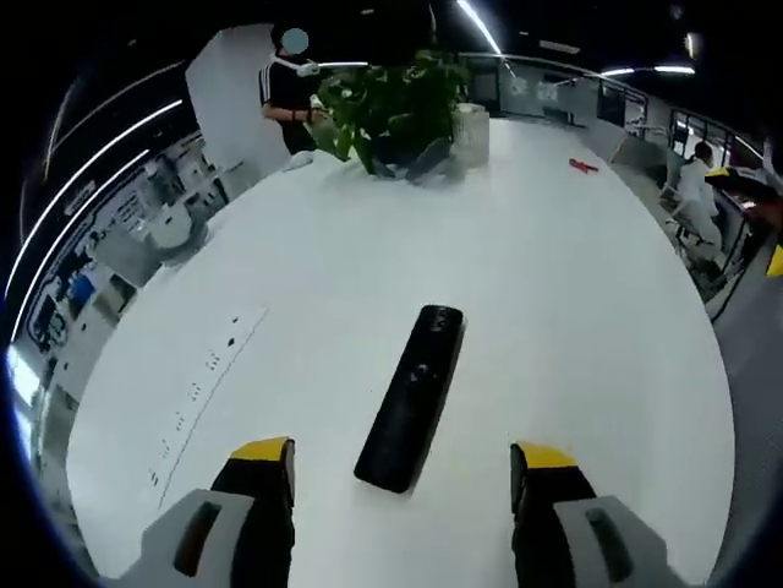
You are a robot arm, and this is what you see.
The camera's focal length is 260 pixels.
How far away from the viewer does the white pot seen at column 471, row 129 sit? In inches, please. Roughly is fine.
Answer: 17 in
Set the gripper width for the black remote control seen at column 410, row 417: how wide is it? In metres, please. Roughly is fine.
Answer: 0.04 m
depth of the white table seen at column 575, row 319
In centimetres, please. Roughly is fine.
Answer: 22 cm
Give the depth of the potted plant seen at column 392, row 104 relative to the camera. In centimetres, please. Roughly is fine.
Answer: 38 cm
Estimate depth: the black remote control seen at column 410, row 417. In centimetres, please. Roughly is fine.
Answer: 17 cm
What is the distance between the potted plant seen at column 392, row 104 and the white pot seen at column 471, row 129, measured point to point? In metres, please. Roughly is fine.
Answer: 0.18 m
